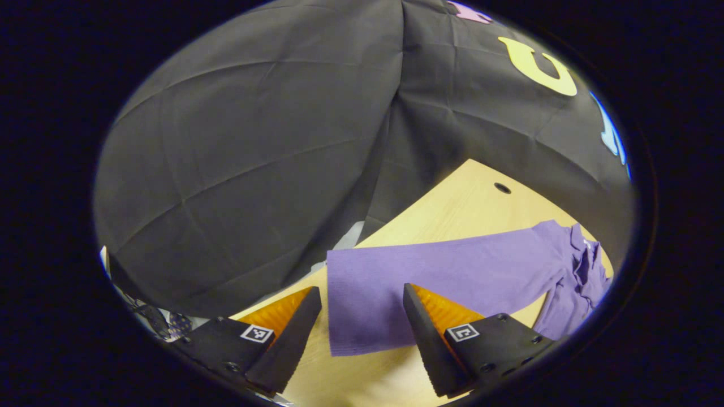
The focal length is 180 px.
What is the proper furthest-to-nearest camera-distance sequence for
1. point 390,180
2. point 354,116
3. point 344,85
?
1. point 390,180
2. point 354,116
3. point 344,85

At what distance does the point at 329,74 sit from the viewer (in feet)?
1.495

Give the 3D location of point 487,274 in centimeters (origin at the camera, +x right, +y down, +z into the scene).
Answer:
(17.0, 10.2, 18.3)

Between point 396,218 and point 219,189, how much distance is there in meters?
0.468

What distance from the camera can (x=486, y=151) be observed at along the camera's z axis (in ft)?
1.859

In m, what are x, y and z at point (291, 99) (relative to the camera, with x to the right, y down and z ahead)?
(-0.213, -0.372, 0.426)

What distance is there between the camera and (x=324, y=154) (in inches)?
25.14

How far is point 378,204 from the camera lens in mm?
1198

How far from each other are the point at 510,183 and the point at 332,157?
655 mm

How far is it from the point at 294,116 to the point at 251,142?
0.161 m

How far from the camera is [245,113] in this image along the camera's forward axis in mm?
348

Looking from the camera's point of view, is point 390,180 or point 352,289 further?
point 390,180

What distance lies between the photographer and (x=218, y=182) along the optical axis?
37.8cm

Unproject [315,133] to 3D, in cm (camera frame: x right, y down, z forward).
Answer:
(-15.6, -28.9, 56.0)

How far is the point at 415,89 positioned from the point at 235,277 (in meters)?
1.195

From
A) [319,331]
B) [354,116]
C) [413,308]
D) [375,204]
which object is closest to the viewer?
[413,308]

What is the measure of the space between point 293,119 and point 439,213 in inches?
19.93

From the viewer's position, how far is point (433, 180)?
84.5 centimetres

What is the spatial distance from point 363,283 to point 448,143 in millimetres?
759

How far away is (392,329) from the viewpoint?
138mm

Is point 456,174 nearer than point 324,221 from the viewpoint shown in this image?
Yes

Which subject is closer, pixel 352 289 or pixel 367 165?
pixel 352 289

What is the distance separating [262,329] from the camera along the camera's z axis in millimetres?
66
